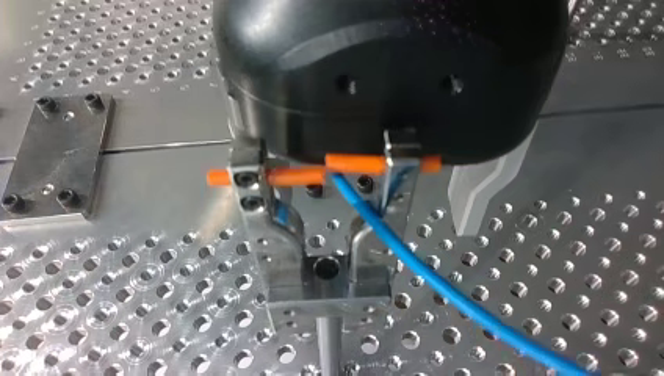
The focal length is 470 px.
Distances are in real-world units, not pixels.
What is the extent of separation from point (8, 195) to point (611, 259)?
0.335 meters

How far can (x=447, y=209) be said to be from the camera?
10.77 inches

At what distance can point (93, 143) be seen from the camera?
0.300 metres

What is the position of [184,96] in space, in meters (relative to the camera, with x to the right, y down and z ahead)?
(-0.106, -0.074, 0.329)

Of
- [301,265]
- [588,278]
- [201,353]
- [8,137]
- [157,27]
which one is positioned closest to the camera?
[301,265]

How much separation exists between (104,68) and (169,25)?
0.062 m

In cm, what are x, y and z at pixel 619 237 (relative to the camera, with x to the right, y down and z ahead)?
(15.5, 1.9, 26.3)

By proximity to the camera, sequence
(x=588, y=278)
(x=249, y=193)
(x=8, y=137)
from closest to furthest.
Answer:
(x=249, y=193), (x=588, y=278), (x=8, y=137)

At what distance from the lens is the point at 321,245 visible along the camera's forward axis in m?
0.263

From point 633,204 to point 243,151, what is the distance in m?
0.270

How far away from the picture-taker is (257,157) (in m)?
0.079

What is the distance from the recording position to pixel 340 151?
9.1 cm

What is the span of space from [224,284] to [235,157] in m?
0.182

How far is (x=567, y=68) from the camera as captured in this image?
343mm

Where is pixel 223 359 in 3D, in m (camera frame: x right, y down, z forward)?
(-0.054, 0.074, 0.226)

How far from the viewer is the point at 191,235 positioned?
0.873 feet

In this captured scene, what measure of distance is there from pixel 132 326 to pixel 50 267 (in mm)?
62

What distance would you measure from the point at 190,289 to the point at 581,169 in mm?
238

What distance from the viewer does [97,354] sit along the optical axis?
22.8cm

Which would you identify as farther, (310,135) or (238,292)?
(238,292)

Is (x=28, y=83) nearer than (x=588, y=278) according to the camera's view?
No

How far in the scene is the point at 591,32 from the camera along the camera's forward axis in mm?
367

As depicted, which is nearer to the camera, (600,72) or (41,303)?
(41,303)
